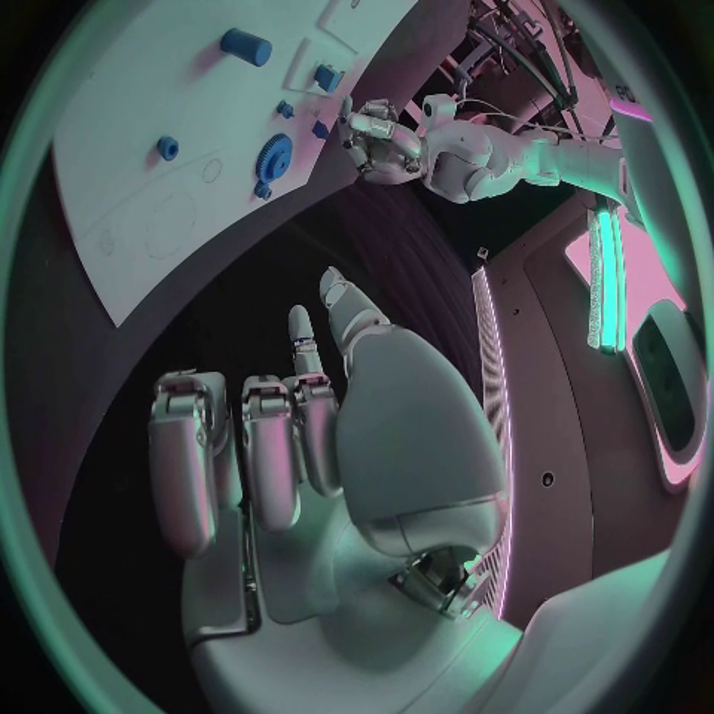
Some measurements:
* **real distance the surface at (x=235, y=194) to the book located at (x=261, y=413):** can't see any book
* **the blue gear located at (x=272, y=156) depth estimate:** 0.204 m
